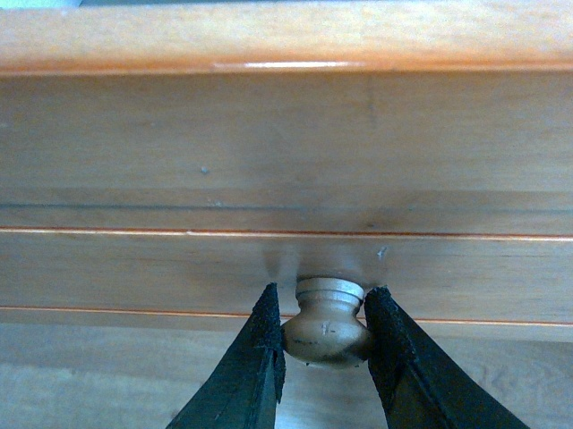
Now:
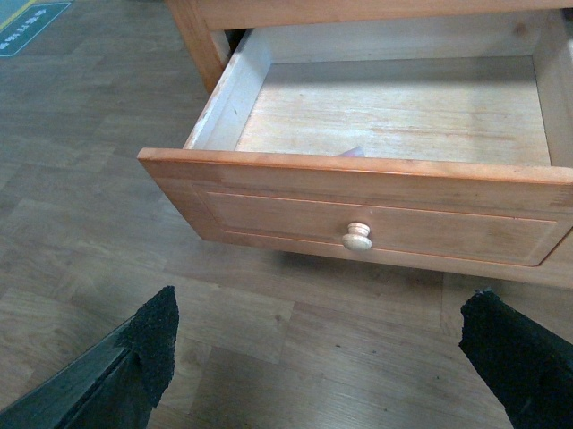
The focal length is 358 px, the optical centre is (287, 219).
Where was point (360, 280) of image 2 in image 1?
hidden
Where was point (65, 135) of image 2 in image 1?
out of view
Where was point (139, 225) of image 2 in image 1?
out of view
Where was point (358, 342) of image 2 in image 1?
out of view
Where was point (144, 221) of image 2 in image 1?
out of view
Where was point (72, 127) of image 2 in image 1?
out of view
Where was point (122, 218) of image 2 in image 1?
out of view
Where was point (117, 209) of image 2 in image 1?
out of view
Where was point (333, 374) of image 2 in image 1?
out of view
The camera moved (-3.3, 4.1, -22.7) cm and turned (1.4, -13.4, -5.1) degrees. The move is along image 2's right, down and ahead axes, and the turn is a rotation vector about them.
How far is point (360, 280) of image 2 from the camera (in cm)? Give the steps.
In image 1: hidden, so can't triangulate
Depth by eye ≈ 63.0 cm
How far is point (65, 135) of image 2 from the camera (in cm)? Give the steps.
In image 1: out of view, so can't triangulate
Depth by eye ≈ 105.4 cm
